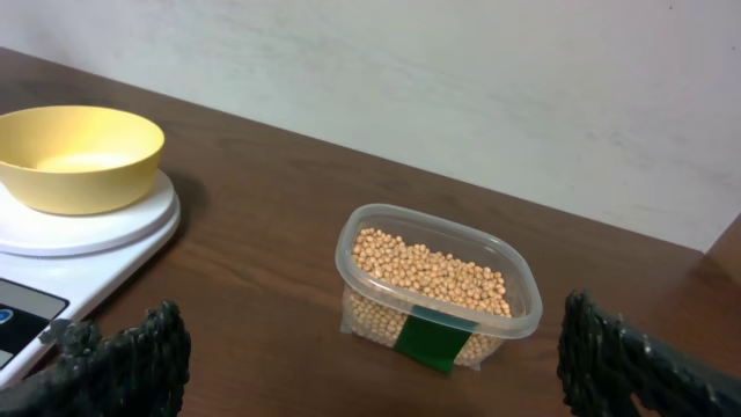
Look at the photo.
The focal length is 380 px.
I need the approach-axis distance from the fingertips to the scale at (71, 255). Give it in centimetres. Use a full sentence.
Counting only the direction the gripper points, the scale at (71, 255) is ahead of the jaw tips by 15.3 cm.

How far ahead of the fingertips is the bowl at (81, 151), measured along the gripper's pointing direction in centimetres? Use a full sentence.
Measured along the approach axis, the fingertips are short of the bowl at (81, 151) by 24.5 cm.

Is the scale at (71, 255) sitting left or right of the fingertips? Use a full sentence.
Relative to the end effector, the scale at (71, 255) falls on the left.

